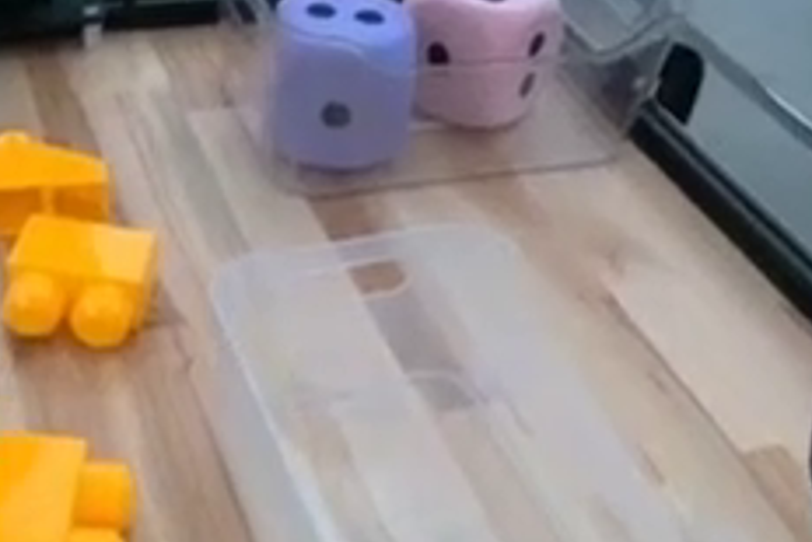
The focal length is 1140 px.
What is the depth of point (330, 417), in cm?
51.4
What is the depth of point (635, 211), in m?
0.666
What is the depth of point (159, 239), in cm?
60.1
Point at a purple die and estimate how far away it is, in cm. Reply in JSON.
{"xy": [341, 78], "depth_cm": 62.6}
